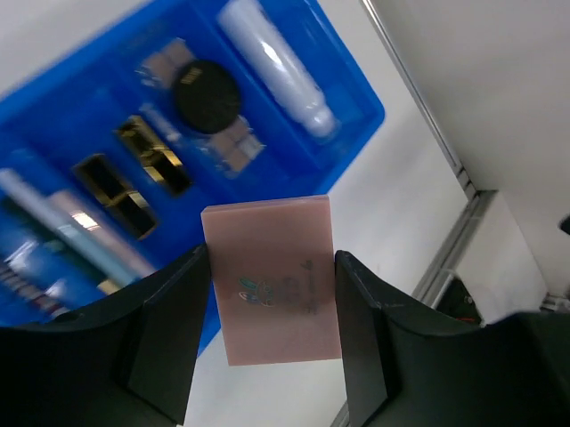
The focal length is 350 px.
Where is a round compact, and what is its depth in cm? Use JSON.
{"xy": [205, 88], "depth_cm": 29.4}
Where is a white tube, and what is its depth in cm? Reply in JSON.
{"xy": [244, 22], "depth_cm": 31.7}
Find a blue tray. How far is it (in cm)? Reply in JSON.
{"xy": [66, 113], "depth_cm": 26.7}
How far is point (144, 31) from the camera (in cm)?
24.7
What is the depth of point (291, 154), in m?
0.350
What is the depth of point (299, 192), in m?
0.328
